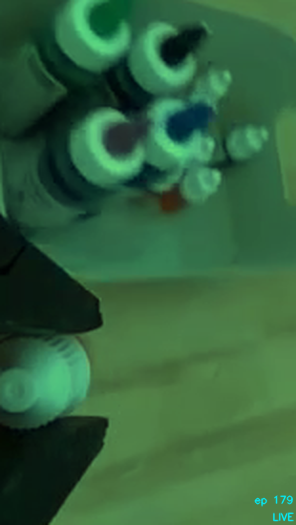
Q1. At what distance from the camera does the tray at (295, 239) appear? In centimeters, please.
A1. approx. 36.2 cm

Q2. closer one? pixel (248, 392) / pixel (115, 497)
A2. pixel (115, 497)

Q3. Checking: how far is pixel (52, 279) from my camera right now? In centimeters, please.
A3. approx. 8.5 cm

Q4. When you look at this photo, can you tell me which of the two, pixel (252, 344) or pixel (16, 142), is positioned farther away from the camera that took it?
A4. pixel (252, 344)

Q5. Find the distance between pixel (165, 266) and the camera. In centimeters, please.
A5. approx. 38.4 cm

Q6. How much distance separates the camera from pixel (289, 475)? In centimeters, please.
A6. approx. 40.9 cm

